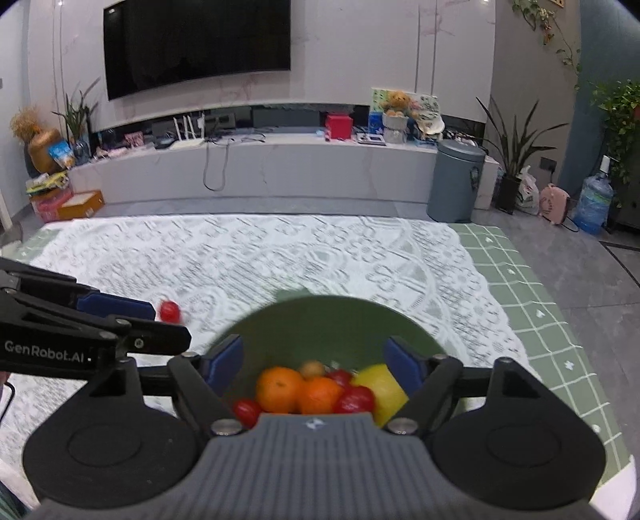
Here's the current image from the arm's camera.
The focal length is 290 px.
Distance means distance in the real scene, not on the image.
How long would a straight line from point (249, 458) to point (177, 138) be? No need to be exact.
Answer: 6 feet.
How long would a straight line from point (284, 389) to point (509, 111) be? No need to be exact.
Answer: 7 feet.
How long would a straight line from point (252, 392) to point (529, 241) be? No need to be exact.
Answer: 5 feet.
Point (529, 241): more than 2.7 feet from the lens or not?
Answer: Yes.
